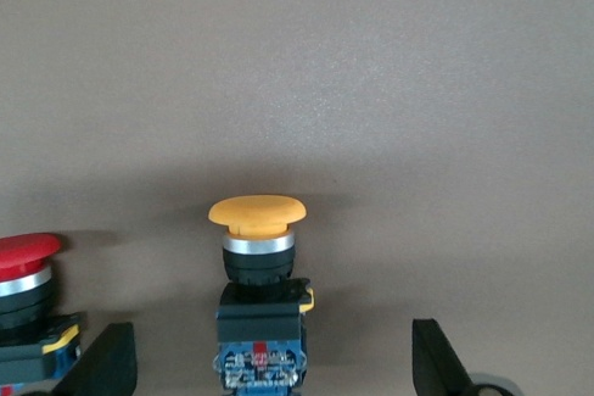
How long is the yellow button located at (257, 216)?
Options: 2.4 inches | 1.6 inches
1.6 inches
